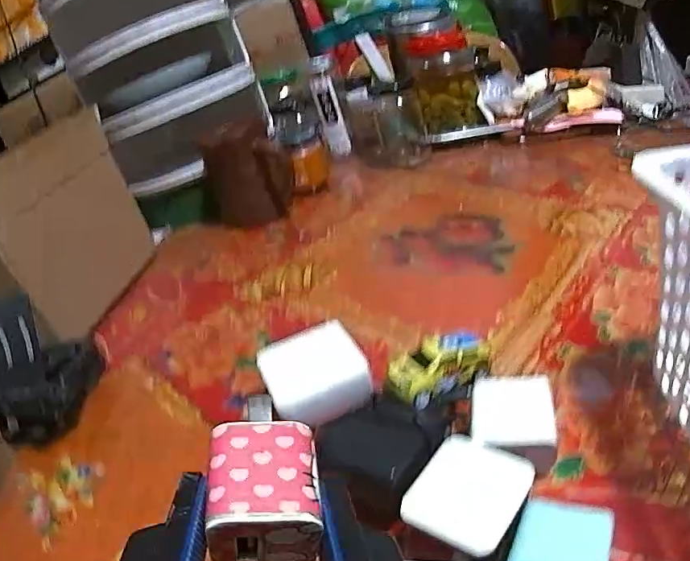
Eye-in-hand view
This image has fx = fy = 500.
At which pixel can you see the yellow-green toy vehicle, and how far away, in cm?
=> (440,365), 26.5 cm
Depth of the pale blue cube from the viewer?
=> Roughly 15.3 cm.
Is a black block in the frame? Write 1 for yes and 0 for no.
=> 1
